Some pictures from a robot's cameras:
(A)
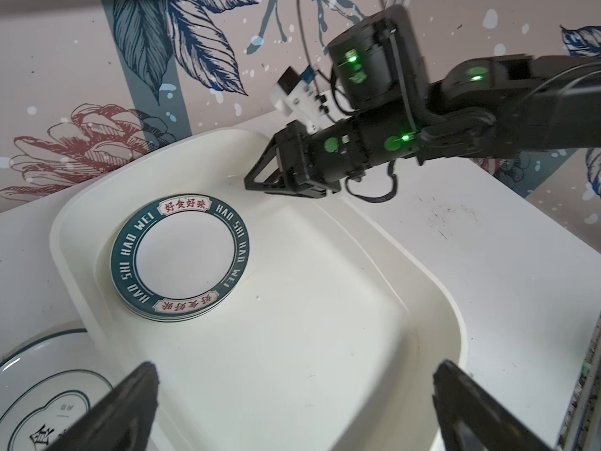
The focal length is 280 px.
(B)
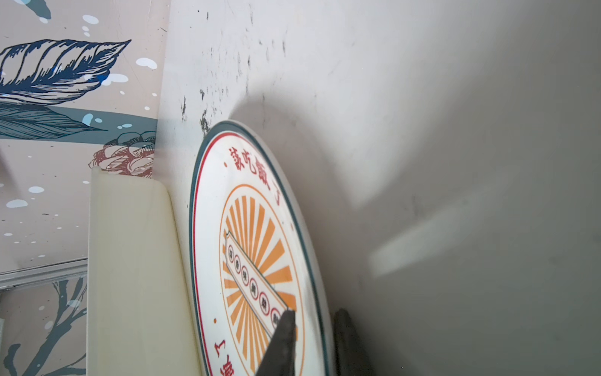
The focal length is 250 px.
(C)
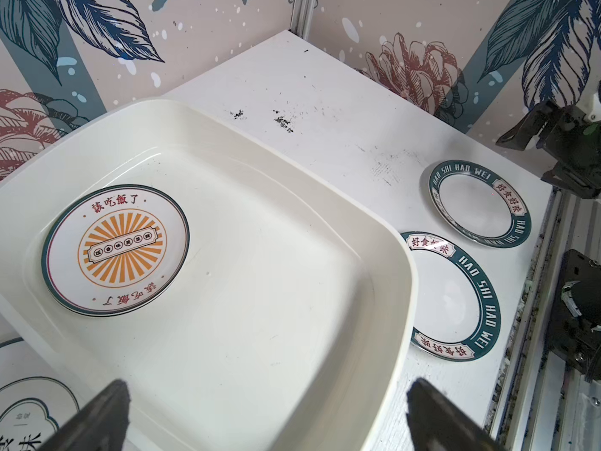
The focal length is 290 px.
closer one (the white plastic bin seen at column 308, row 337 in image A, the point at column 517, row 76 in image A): point at column 517, row 76 in image A
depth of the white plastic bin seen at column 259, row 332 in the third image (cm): 36
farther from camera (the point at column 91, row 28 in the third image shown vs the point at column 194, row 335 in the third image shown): point at column 91, row 28 in the third image shown
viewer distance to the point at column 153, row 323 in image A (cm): 37
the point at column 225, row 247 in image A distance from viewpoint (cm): 43
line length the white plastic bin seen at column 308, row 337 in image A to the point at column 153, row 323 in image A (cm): 20
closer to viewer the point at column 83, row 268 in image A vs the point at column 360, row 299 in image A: point at column 83, row 268 in image A
